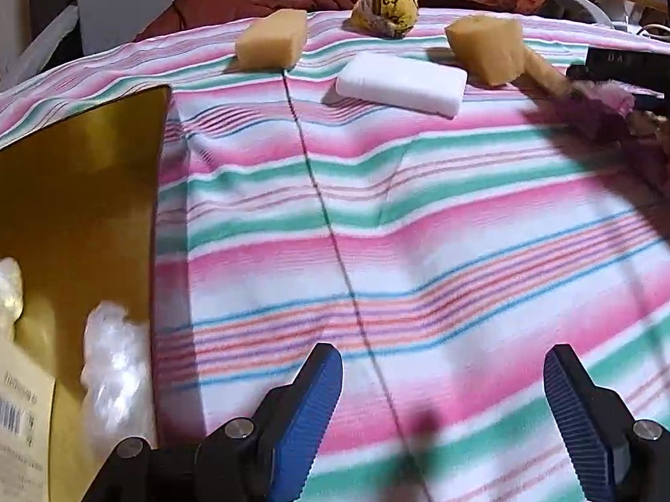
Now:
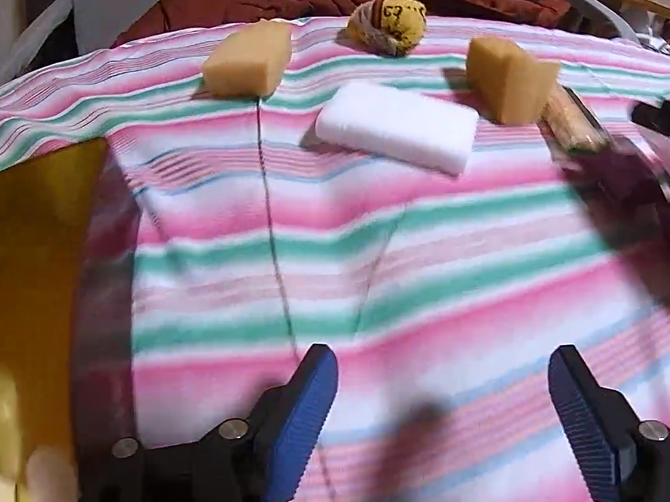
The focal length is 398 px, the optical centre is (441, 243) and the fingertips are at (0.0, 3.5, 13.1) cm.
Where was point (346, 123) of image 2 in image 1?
[361, 79]
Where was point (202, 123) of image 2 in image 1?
[236, 88]
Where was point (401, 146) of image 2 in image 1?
[408, 95]
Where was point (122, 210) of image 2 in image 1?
[177, 149]
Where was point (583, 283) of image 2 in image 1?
[563, 189]
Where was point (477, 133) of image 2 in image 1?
[466, 89]
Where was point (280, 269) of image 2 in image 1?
[316, 180]
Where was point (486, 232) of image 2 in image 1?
[480, 154]
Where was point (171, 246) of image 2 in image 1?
[220, 171]
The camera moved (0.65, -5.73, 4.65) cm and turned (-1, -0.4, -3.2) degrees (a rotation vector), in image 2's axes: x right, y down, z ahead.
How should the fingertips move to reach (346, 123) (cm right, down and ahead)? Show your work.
Same point in image 1: (361, 79)
Lens distortion: too large to triangulate
Estimated depth ≈ 22.7 cm
Right of the camera ≈ -5.7 cm
Down from the camera ≈ -7.3 cm
From the fingertips = (right, down, depth) - fingertips = (-5.7, -7.3, 22.7) - (0.0, 3.5, 13.1) = (-5.7, -10.8, 9.6) cm
If I closed now, would that point be between the fingertips? no
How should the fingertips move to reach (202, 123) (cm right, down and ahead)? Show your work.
Same point in image 1: (236, 88)
Lens distortion: too large to triangulate
Estimated depth ≈ 22.7 cm
Right of the camera ≈ -16.3 cm
Down from the camera ≈ -8.3 cm
From the fingertips = (right, down, depth) - fingertips = (-16.3, -8.3, 22.7) - (0.0, 3.5, 13.1) = (-16.3, -11.8, 9.6) cm
If I closed now, would that point be between the fingertips? no
